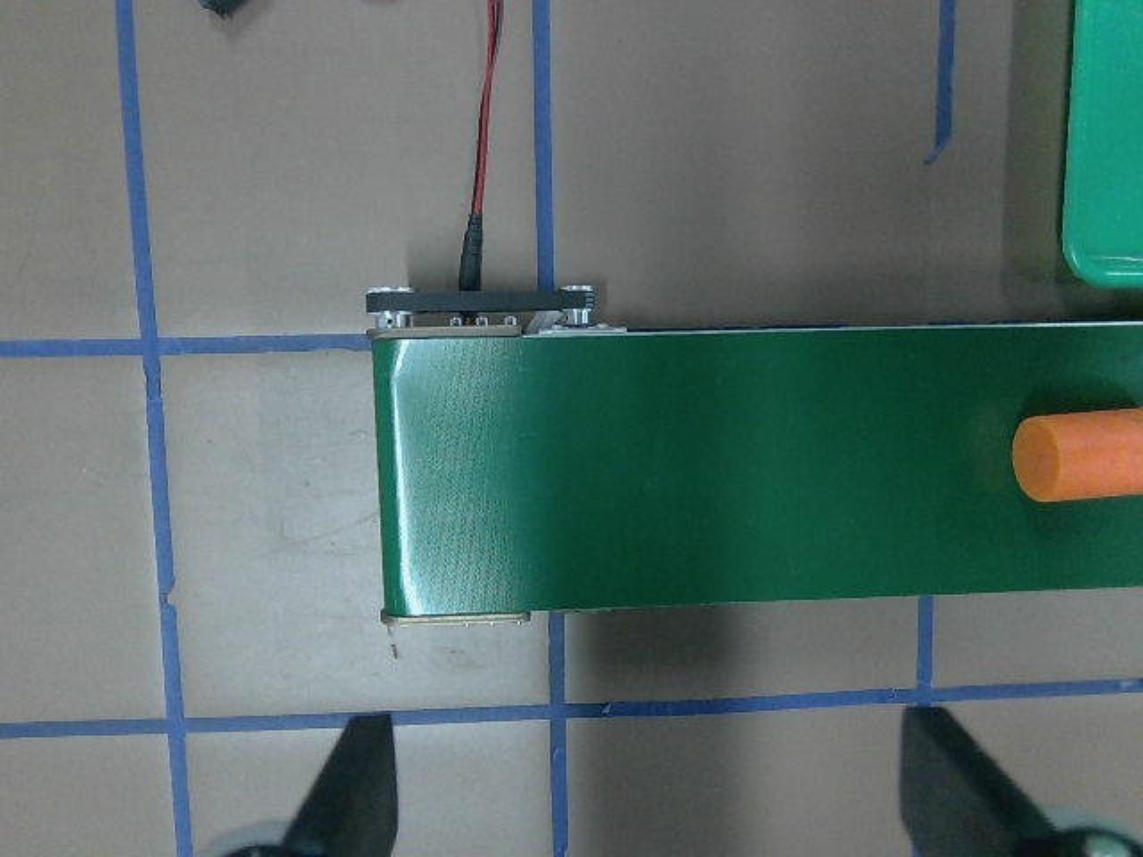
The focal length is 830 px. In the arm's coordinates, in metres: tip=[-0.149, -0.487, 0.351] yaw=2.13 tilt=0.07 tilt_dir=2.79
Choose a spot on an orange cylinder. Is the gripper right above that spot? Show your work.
Orange cylinder: pixel (1068, 456)
Going straight down, the gripper lands at: (573, 503)
Offset right in the image ≈ 0.253 m
Offset up in the image ≈ 0.021 m
Image right, in the arm's axes = (cos(yaw), sin(yaw)) = (cos(2.13), sin(2.13)) = (-0.531, 0.848)
Image up, in the arm's axes = (-sin(yaw), cos(yaw)) = (-0.848, -0.531)
Move = offset right × image right + offset up × image up = 0.253 × (-0.531, 0.848) + 0.021 × (-0.848, -0.531) = (-0.152, 0.203) m
Target = tip + move = (-0.149, -0.487) + (-0.152, 0.203) = (-0.301, -0.284) m
Distance to move = √((-0.152)² + 0.203²) = 0.254 m
Lined up (within 0.02 m)? 0.254 ≥ 0.02, so no
